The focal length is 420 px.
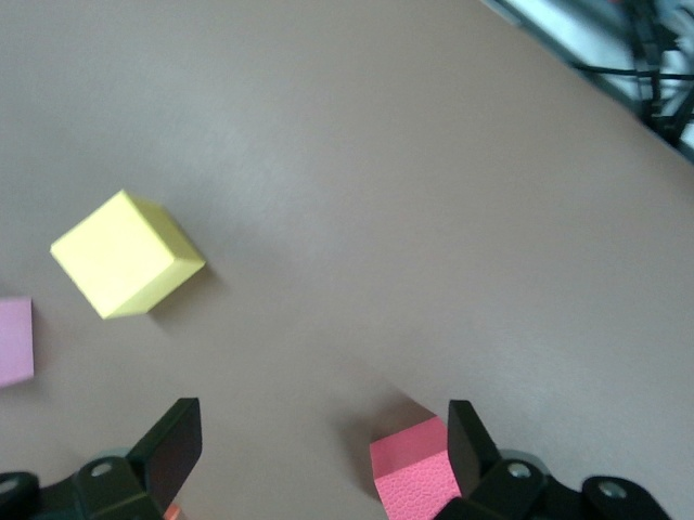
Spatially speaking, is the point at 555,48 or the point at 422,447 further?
the point at 555,48

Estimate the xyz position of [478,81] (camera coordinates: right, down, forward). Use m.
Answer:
(0.105, -0.150, 0.342)

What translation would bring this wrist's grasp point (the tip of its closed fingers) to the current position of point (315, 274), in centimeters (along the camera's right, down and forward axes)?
(-1.8, -5.4, 17.3)

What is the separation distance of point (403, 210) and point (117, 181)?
234mm

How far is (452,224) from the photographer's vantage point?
33.9 centimetres

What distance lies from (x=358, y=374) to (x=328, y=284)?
0.249 feet

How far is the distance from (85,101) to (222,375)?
9.87 inches

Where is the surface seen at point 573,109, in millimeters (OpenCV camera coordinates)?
(182, -127, 342)

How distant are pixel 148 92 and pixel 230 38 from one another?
81mm

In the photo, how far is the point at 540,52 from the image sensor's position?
1.125 ft

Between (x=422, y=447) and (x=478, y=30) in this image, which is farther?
(x=478, y=30)

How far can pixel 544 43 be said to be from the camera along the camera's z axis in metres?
0.345

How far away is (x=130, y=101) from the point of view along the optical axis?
0.341 m

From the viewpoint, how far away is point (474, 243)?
0.338 m

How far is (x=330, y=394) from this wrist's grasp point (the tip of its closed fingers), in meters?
0.176

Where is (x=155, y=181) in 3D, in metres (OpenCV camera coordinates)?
(-0.158, -0.068, 0.339)

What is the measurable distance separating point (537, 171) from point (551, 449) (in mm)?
224

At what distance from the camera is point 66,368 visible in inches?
13.21

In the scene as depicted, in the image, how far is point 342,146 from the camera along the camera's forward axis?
1.116 feet

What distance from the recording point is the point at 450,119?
0.341 meters

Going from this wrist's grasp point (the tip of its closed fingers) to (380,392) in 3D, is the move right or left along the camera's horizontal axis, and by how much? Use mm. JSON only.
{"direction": "right", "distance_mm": 34}

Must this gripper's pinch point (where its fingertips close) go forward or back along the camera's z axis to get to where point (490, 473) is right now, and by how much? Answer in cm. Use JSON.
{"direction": "back", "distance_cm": 6.0}

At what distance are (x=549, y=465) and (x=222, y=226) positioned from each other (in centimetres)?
32.5

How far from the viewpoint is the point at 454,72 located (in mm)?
342
